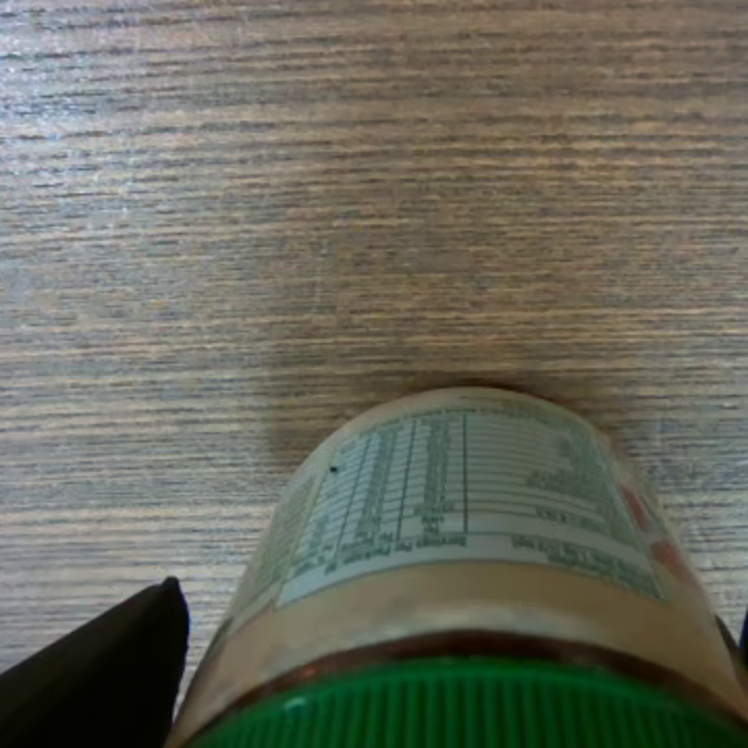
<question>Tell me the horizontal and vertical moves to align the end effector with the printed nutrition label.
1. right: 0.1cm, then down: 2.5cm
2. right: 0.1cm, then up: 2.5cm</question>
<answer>2. right: 0.1cm, then up: 2.5cm</answer>
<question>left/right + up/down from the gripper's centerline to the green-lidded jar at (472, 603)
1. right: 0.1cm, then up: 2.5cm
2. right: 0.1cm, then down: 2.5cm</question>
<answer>1. right: 0.1cm, then up: 2.5cm</answer>
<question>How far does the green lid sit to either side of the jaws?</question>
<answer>Left: 0.3cm</answer>
